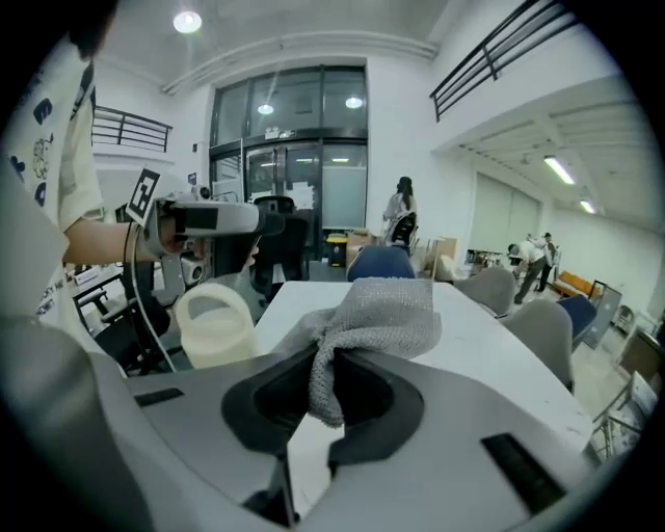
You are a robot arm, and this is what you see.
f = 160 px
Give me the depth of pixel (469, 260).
Close to 302.5 cm.
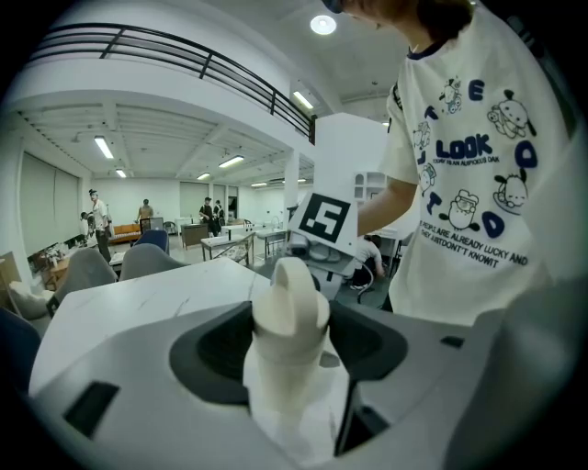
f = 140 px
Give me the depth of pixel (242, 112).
Close to 165.8 cm.
